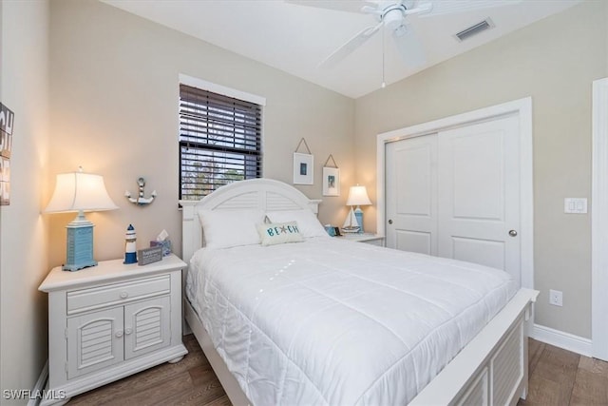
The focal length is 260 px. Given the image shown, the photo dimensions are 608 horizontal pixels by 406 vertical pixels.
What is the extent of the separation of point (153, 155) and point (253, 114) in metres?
1.14

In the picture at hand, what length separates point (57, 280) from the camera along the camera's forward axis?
152 centimetres

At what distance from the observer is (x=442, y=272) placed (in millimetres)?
1457

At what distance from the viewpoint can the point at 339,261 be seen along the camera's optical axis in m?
1.73

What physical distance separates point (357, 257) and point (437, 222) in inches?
64.4

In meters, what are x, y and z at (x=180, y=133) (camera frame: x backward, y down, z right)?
(-2.44, -0.65, -1.16)

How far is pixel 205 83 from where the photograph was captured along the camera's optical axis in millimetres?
2531

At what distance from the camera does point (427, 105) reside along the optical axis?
2992 mm

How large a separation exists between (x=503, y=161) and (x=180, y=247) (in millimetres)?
3129

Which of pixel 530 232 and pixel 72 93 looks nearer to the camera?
pixel 72 93

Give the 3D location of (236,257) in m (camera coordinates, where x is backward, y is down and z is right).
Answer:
(-1.82, 0.38, -0.48)

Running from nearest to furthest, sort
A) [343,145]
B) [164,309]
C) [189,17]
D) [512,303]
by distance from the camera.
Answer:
[512,303], [164,309], [189,17], [343,145]

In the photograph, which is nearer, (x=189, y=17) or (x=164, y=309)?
(x=164, y=309)

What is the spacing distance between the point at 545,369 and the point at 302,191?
8.58 ft

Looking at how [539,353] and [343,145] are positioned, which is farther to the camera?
[343,145]

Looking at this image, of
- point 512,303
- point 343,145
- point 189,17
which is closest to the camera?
point 512,303

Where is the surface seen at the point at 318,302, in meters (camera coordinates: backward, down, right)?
(-1.04, 0.40, 0.06)

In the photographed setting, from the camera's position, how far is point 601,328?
76.5 inches

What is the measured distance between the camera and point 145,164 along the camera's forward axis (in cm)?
221

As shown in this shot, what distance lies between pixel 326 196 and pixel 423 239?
4.31 ft

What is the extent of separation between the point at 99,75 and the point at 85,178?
2.97 ft

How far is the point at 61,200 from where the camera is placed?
1631 mm

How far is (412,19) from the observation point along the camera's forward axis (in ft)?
7.29
